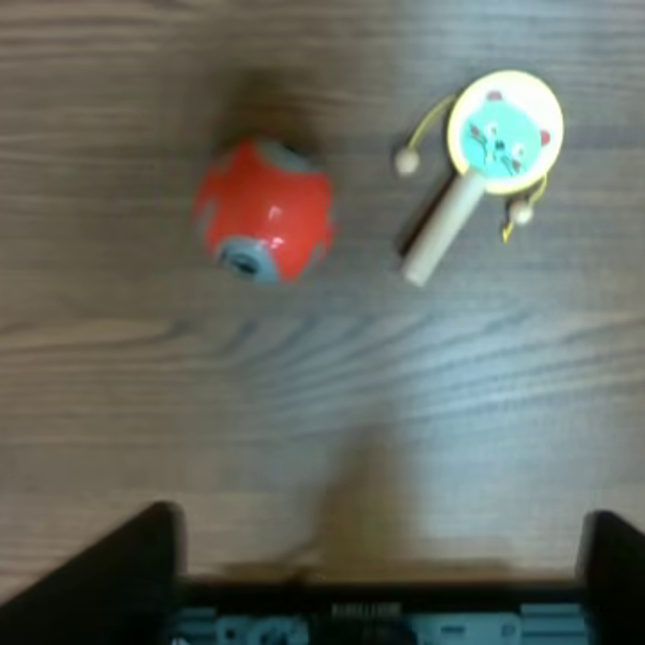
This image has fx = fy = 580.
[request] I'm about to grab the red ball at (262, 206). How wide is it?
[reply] 55 mm wide.
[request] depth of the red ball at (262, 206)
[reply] I'd estimate 221 mm.
